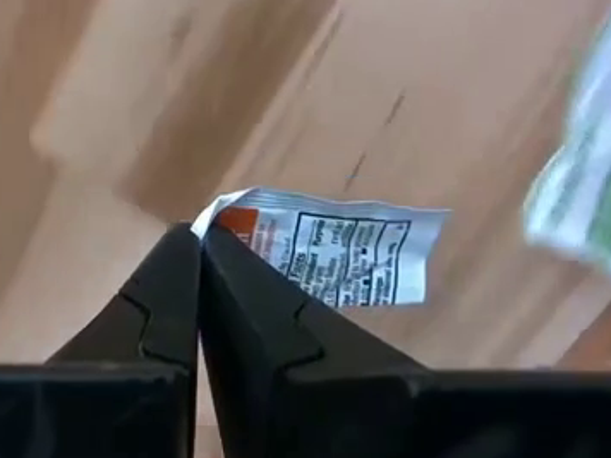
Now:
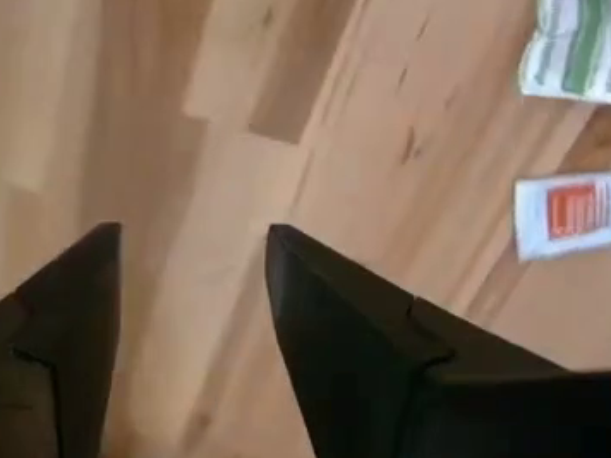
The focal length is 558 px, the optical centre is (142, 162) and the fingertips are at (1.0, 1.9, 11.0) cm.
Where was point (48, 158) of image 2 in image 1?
out of view
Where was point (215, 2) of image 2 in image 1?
out of view
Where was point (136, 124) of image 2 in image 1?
out of view
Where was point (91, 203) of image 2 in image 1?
out of view
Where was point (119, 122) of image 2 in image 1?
out of view
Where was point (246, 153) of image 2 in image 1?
[110, 225]
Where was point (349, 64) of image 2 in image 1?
[287, 125]
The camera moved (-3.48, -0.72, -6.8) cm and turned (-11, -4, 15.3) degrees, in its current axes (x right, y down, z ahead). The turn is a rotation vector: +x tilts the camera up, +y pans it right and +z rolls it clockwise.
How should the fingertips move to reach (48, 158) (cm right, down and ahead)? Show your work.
In image 1: out of view, so can't triangulate
Estimated depth ≈ 21.2 cm
Right of the camera = (x - centre x) × depth / focal length = (48 - 142) × 21.2 / 558 = -3.6 cm
Down from the camera = (y - centre y) × depth / focal length = (158 - 162) × 21.2 / 558 = -0.2 cm
Offset = (right, down, depth) - fingertips = (-3.6, -0.2, 21.2) - (1.0, 1.9, 11.0) = (-4.6, -2.1, 10.2) cm
Between the fingers? no
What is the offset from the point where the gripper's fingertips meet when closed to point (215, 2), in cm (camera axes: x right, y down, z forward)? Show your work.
In image 1: out of view, so can't triangulate
Estimated depth ≈ 18.2 cm
Right of the camera = (x - centre x) × depth / focal length = (215 - 142) × 18.2 / 558 = 2.4 cm
Down from the camera = (y - centre y) × depth / focal length = (2 - 162) × 18.2 / 558 = -5.2 cm
Offset = (right, down, depth) - fingertips = (2.4, -5.2, 18.2) - (1.0, 1.9, 11.0) = (1.4, -7.1, 7.2) cm
Between the fingers? no
